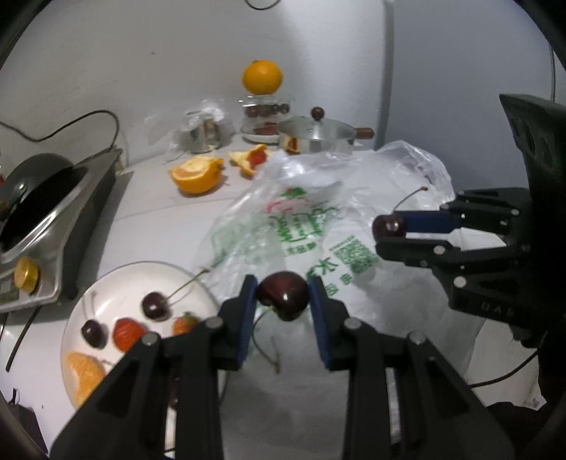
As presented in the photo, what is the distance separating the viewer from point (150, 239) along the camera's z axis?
26.5 centimetres

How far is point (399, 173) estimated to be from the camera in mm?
237

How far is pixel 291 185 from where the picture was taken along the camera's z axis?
21.7 cm

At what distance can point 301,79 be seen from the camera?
572 mm

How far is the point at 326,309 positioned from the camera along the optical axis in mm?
88

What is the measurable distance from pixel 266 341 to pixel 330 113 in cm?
76.4

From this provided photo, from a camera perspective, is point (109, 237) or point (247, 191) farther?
point (109, 237)

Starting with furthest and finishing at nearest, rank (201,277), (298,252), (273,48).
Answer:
(273,48)
(298,252)
(201,277)

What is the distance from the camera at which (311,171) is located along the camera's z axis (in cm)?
22.5

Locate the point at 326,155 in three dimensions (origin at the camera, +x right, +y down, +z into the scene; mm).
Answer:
(48, -78, 219)

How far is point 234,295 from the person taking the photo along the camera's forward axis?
198 millimetres

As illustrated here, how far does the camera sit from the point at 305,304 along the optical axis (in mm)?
108

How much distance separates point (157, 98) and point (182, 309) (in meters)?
0.542

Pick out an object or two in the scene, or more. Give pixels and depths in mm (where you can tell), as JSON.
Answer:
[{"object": "dark cherry", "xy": [283, 294], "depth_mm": 106}, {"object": "orange segment", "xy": [83, 375]}, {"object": "white plate", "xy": [117, 280], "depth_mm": 177}]

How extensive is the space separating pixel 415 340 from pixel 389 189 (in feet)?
0.733

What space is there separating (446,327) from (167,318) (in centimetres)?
27.7

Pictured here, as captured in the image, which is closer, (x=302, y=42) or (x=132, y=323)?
(x=132, y=323)

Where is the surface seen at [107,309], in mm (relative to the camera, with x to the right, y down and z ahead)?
(-187, 87, 163)
